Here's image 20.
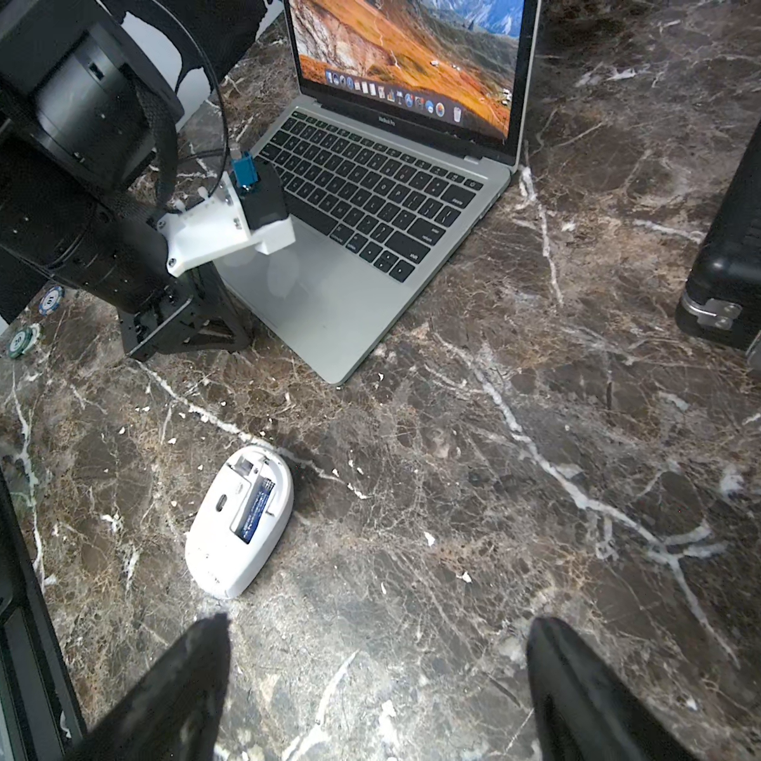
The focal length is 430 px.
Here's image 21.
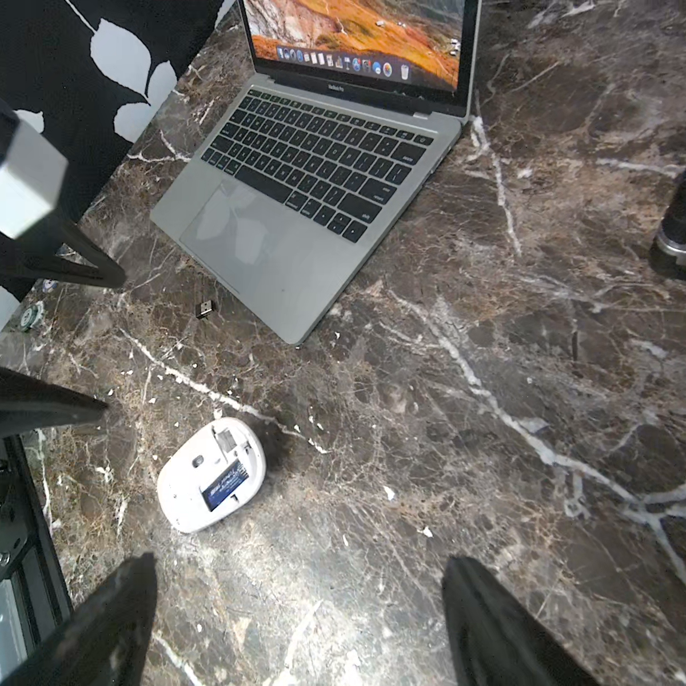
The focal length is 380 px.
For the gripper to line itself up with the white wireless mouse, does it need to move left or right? left
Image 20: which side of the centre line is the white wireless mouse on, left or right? left
